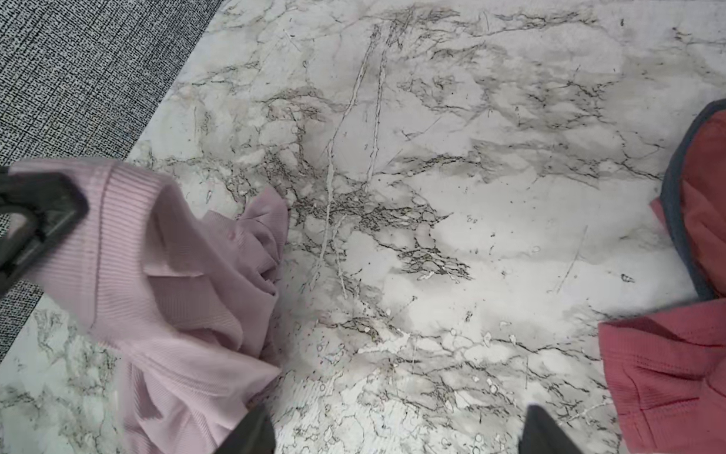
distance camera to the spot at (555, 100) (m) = 0.331
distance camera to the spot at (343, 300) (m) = 0.367
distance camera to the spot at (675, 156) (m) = 0.257
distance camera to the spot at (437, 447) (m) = 0.290
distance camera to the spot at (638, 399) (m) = 0.231
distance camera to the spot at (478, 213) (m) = 0.333
